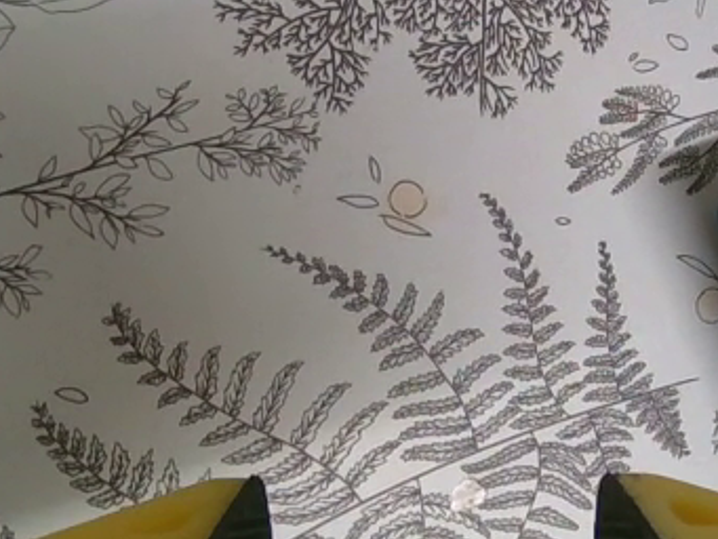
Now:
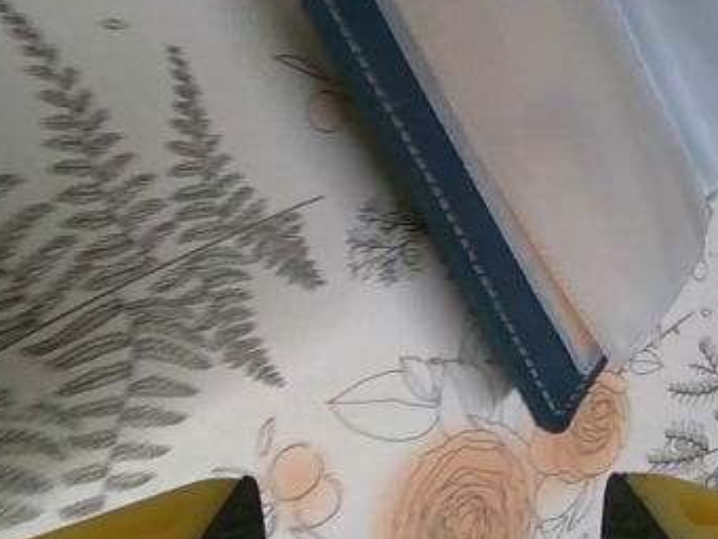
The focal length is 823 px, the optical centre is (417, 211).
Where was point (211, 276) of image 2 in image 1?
[603, 432]
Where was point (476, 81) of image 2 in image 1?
out of view
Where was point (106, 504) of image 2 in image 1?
out of view
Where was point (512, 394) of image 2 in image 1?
out of view
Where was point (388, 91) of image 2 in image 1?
out of view
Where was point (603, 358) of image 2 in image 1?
out of view
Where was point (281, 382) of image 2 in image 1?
hidden
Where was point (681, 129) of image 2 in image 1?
out of view
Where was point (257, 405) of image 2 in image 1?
out of view
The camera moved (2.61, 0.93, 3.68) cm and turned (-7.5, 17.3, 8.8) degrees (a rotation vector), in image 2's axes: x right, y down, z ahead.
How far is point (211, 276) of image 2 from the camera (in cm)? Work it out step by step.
Same point in image 1: (603, 432)
Lens distortion: small
With the camera's turn undone = (603, 432) rotated by (7.5, -17.3, -8.8) degrees = (372, 305)
Parallax in x = 372 - 211 = 161 px
Pixels from centre = 372 - 417 = -45 px
Depth = (focal length * move right - pixels from centre * move ahead) / parallax = (823 * 2.61 - (-45) * 3.68) / 161 = (2148.03 - (-165.6)) / 161 = 2313.63 / 161 = 14.4 cm
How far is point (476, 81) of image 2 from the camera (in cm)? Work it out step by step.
Same point in image 1: out of view, so can't triangulate
Depth ≈ 15.8 cm
